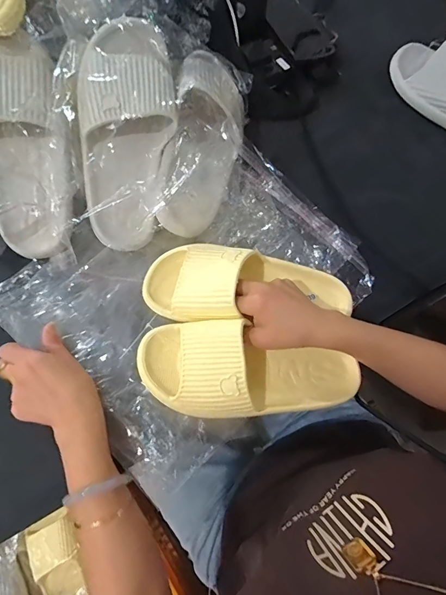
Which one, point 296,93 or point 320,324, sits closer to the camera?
point 320,324

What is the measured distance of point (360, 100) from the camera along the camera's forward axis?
581 millimetres

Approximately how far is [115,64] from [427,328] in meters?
1.223

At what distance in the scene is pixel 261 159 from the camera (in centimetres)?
44.5

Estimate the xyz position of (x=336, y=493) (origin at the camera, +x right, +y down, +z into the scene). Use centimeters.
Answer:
(10.1, 17.3, 31.3)

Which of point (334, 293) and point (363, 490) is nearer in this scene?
point (363, 490)

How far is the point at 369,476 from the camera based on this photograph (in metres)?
0.306

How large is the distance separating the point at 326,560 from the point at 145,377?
23.5cm

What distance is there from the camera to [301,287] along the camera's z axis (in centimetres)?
44.9

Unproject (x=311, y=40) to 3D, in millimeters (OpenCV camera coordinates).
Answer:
(150, -432, 596)

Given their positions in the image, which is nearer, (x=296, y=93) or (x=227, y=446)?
(x=296, y=93)

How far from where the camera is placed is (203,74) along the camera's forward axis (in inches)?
17.86

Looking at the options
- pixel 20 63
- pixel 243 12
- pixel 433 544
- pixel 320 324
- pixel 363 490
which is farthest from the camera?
pixel 243 12

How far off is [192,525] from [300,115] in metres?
0.673

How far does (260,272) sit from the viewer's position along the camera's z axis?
0.436 m

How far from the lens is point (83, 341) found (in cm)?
42.8

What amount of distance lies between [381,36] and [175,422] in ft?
2.356

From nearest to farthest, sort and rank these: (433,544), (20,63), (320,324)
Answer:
(433,544)
(320,324)
(20,63)

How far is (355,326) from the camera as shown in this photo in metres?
0.382

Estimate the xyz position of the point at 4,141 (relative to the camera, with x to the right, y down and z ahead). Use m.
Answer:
(-0.260, -0.185, 0.421)

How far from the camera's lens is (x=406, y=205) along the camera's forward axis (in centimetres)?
55.3

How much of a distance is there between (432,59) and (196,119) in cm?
40.8

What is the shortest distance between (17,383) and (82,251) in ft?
0.633
